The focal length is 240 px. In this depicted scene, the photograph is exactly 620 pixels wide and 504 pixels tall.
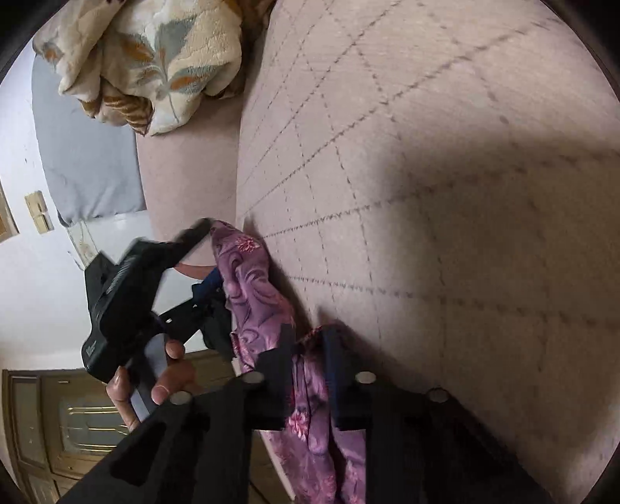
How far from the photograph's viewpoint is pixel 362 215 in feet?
0.30

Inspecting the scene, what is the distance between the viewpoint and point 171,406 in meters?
0.06

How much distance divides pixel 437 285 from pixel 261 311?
0.13 m

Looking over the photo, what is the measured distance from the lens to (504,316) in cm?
4.2

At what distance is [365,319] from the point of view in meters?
0.10

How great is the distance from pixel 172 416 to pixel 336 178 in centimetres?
11.3

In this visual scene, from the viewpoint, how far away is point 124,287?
14.9 cm

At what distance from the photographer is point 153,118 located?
0.804 feet

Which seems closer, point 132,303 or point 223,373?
point 132,303

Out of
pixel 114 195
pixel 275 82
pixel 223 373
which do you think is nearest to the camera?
pixel 275 82

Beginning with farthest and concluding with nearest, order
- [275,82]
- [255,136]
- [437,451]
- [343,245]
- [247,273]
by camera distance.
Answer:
1. [255,136]
2. [247,273]
3. [275,82]
4. [343,245]
5. [437,451]

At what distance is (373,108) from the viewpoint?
0.240ft

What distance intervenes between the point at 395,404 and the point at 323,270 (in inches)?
3.23

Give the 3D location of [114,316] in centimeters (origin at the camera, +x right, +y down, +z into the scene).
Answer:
(-15.8, 4.9, 14.1)

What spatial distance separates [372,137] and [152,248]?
0.18m

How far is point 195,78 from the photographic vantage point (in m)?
0.16

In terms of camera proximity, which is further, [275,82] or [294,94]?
[275,82]

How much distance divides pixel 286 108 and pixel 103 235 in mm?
844

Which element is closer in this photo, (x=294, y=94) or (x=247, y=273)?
(x=294, y=94)

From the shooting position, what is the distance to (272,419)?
6.3cm

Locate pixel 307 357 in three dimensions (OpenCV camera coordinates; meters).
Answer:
(-0.001, 0.061, 0.131)

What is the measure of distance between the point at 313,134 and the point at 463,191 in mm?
89

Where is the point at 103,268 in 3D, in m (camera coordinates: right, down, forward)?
(-0.210, 0.013, 0.176)
